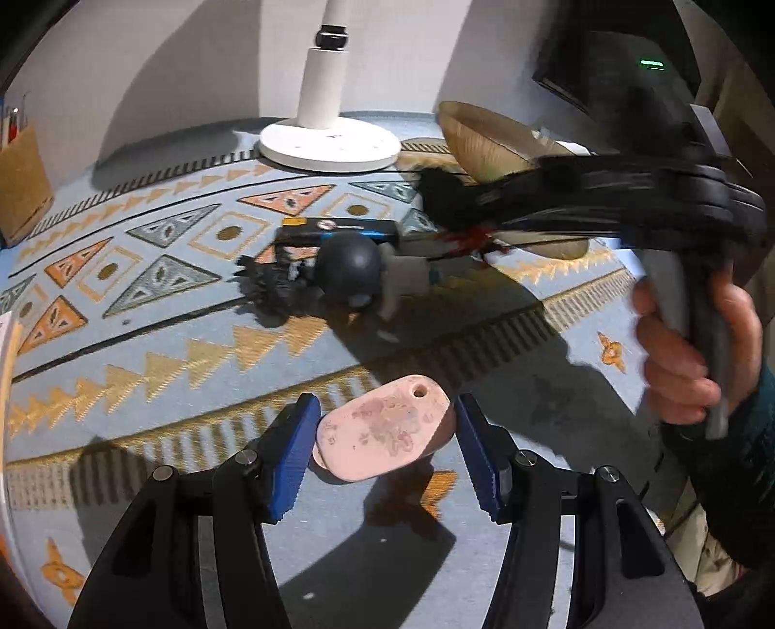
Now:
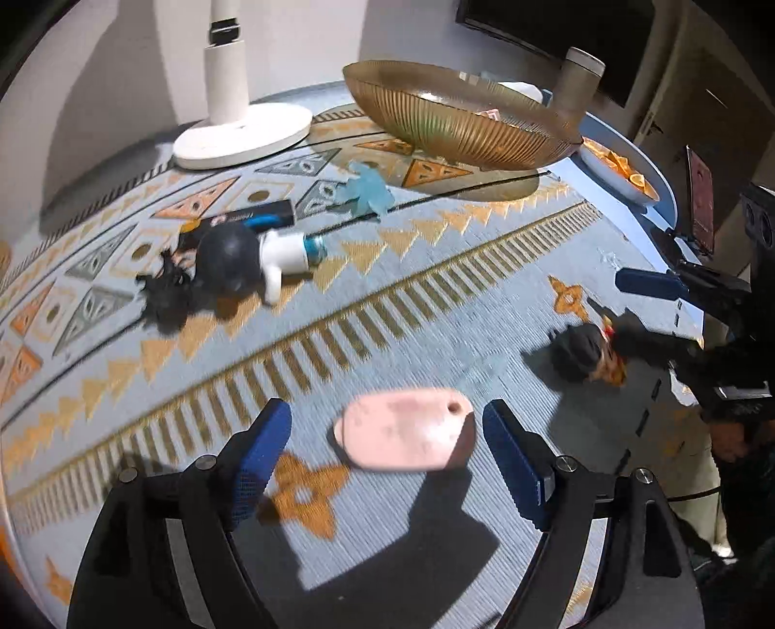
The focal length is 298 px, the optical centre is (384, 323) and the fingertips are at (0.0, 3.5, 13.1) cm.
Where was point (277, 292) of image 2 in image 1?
[393, 308]
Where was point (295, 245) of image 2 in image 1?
[419, 268]
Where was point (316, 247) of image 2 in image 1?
[437, 275]
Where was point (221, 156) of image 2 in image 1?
[313, 159]
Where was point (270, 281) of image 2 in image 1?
[387, 297]
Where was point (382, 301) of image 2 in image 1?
[481, 334]
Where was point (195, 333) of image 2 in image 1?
[302, 330]
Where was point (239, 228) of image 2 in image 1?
[362, 239]
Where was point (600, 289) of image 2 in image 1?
[633, 347]
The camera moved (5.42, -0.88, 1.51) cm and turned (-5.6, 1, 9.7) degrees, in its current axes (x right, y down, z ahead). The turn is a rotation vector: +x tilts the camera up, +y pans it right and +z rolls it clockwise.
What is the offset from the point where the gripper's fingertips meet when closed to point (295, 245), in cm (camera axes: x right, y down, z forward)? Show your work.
In image 1: (419, 268)
Lens distortion: small
Corrected for the turn = (419, 268) rotated by (5.6, -1, -9.7) degrees = (402, 233)
Parallax in x = 402 − 295 = 107 px
Pixels from centre = 402 − 384 = 18 px
Depth = (focal length × move right − pixels from centre × move ahead) / parallax = (298 × 5.42 − 18 × 1.51) / 107 = (1615.16 − 27.18) / 107 = 1587.98 / 107 = 14.8 cm
Right of the camera ≈ -4.7 cm
Down from the camera ≈ -4.1 cm
Offset = (right, down, depth) − fingertips = (-4.7, -4.1, 14.8) − (0.0, 3.5, 13.1) = (-4.7, -7.6, 1.7) cm
Between the fingers? no
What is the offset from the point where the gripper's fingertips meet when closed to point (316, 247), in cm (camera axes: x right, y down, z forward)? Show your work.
In image 1: (437, 275)
Lens distortion: small
Corrected for the turn = (437, 275) rotated by (5.6, -1, -9.7) degrees = (421, 237)
Parallax in x = 421 − 316 = 105 px
Pixels from centre = 421 − 384 = 37 px
Depth = (focal length × move right − pixels from centre × move ahead) / parallax = (298 × 5.42 − 37 × 1.51) / 105 = (1615.16 − 55.87) / 105 = 1559.29 / 105 = 14.9 cm
Right of the camera ≈ -3.5 cm
Down from the camera ≈ -4.0 cm
Offset = (right, down, depth) − fingertips = (-3.5, -4.0, 14.9) − (0.0, 3.5, 13.1) = (-3.5, -7.5, 1.8) cm
Between the fingers? no
